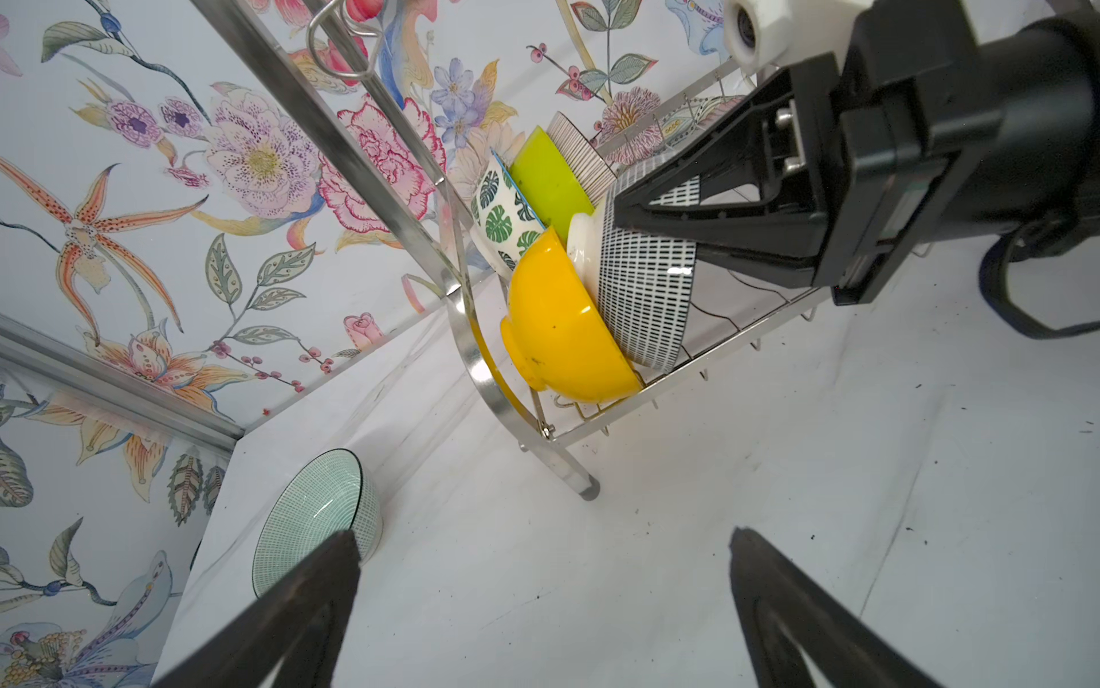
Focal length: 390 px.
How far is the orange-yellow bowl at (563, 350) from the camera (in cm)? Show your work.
Physical size ≈ 8.6 cm
Opposite edges: (517, 265), (593, 402)
Size in pixels = √((593 − 517)² + (402 − 265)²) = 157 px
Distance from the camera = focal length × physical size / size in pixels = 390 × 8.6 / 157 = 21.4 cm
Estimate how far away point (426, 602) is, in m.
0.293
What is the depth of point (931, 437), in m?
0.212
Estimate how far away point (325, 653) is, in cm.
8.2
